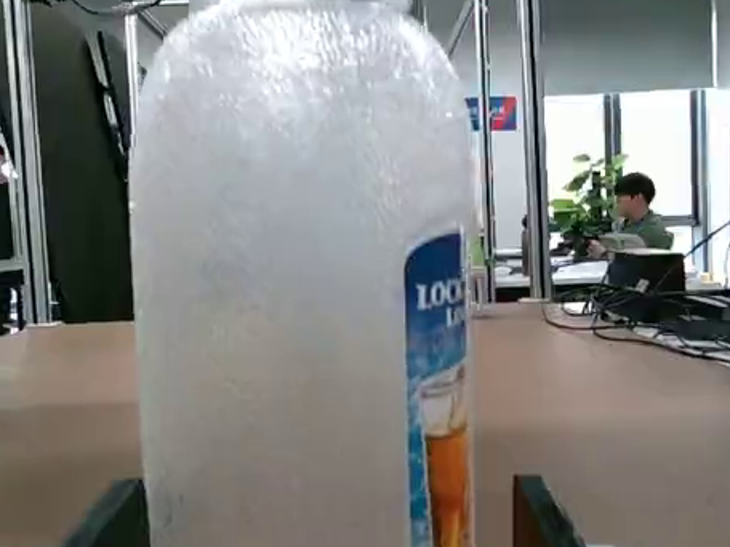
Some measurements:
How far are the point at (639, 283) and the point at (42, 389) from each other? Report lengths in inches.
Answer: 38.9 in
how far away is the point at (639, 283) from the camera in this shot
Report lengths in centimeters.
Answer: 113.8 cm
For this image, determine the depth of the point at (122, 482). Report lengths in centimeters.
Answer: 13.9 cm
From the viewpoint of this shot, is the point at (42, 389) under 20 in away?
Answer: Nope
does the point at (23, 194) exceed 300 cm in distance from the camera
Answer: Nope
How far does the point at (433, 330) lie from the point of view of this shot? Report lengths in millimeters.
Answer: 139 mm
